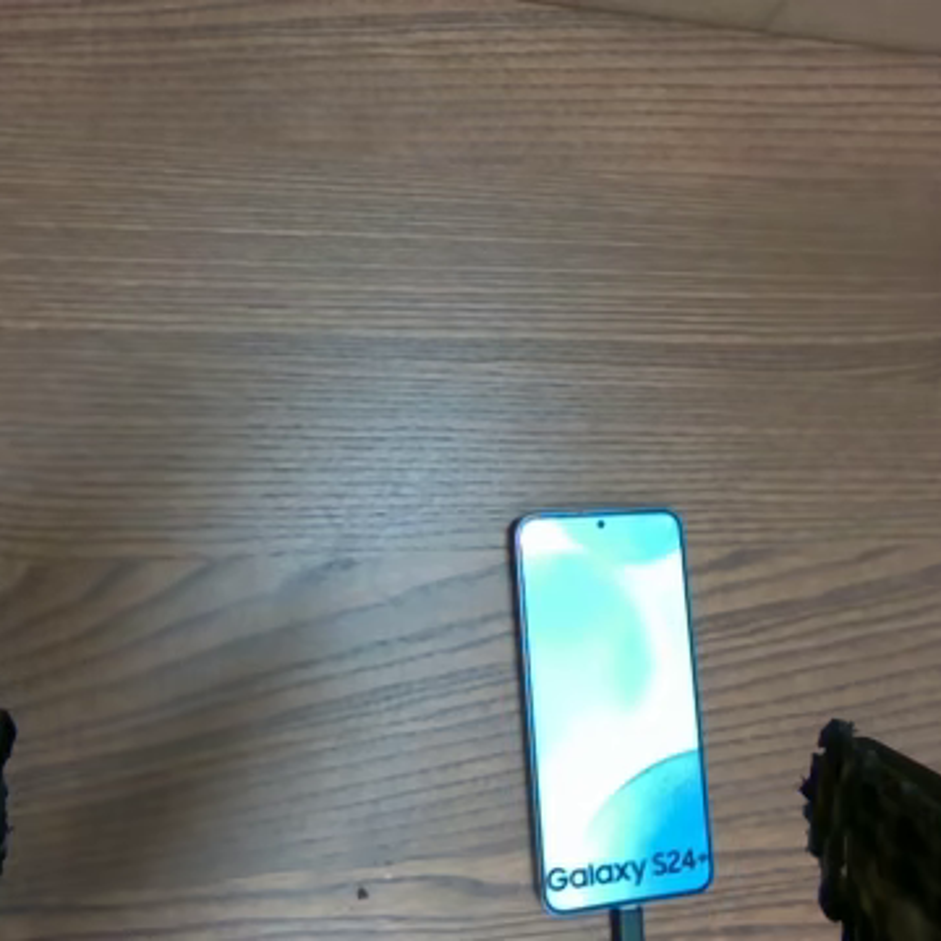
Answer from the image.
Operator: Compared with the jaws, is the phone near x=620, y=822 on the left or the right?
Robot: right
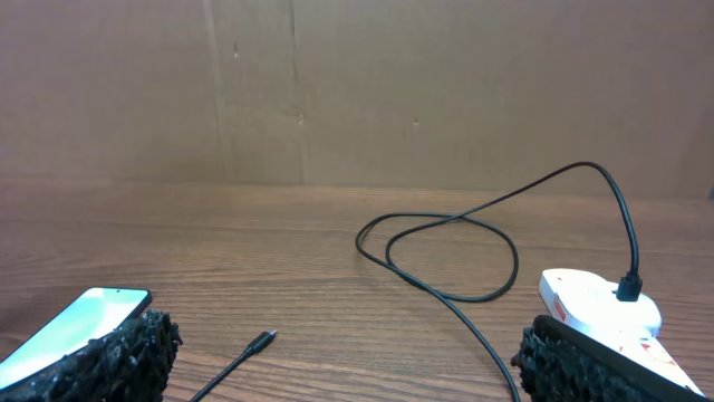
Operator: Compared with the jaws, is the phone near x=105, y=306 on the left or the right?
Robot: left
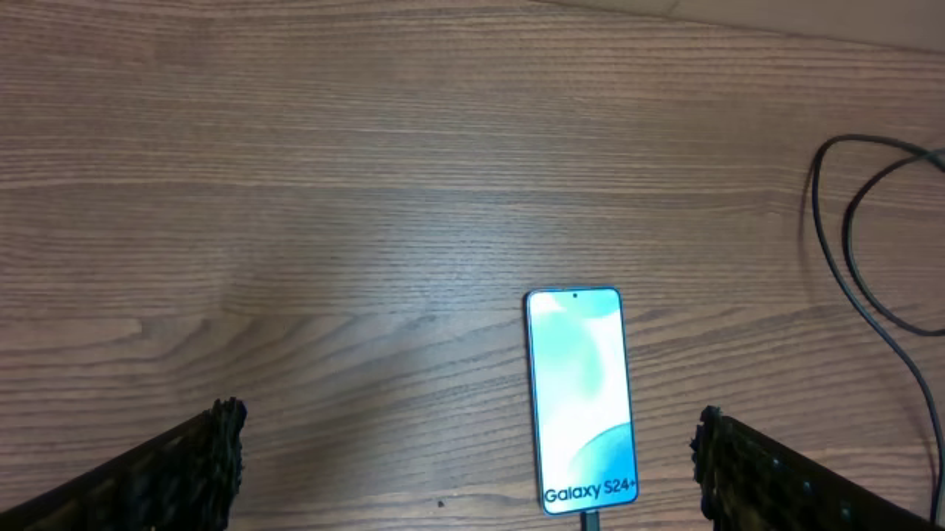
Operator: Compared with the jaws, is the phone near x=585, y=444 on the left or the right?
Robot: right
